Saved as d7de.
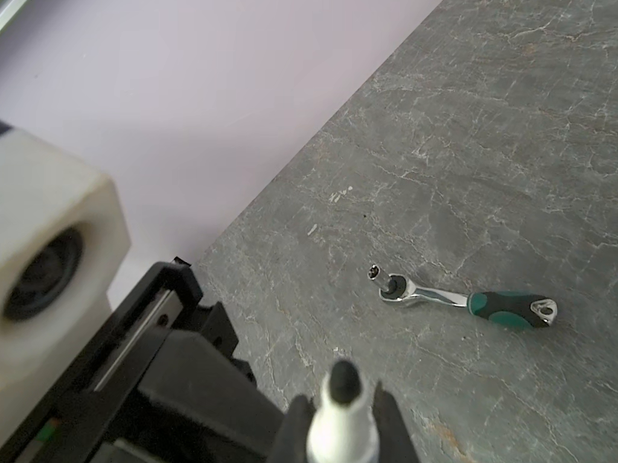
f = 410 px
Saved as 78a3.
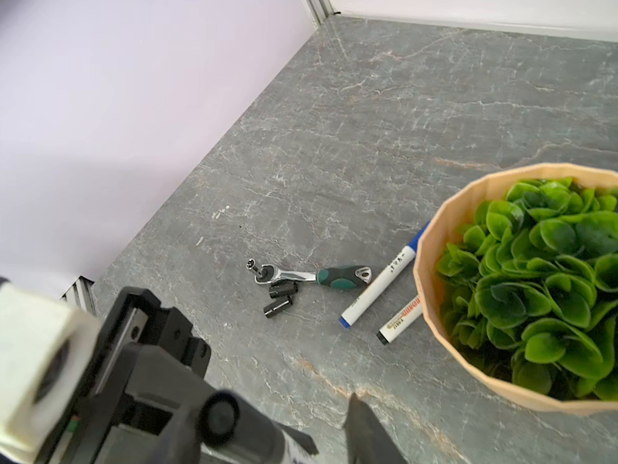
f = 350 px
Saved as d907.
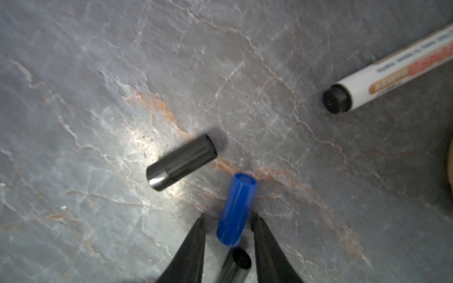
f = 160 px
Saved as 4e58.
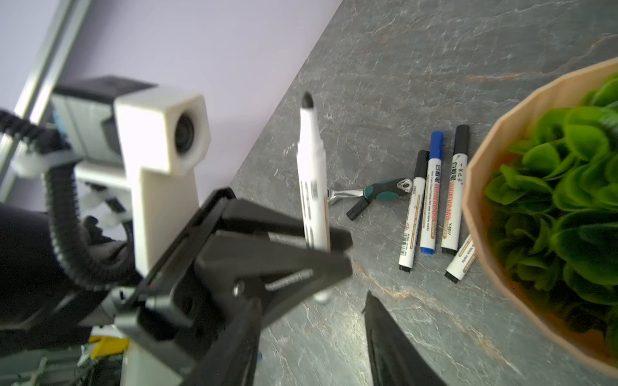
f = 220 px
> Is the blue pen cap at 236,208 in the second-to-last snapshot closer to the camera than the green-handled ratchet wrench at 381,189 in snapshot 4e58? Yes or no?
yes
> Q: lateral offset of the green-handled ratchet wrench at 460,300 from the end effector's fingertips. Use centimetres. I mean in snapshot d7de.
10.3 to the right
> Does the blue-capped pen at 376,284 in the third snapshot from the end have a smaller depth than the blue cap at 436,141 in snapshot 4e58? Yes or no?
no
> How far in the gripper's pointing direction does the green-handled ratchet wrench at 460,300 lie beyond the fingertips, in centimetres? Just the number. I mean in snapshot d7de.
19.6
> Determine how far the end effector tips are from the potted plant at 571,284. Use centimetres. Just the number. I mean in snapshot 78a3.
18.5
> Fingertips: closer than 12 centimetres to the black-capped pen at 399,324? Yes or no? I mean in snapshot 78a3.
no
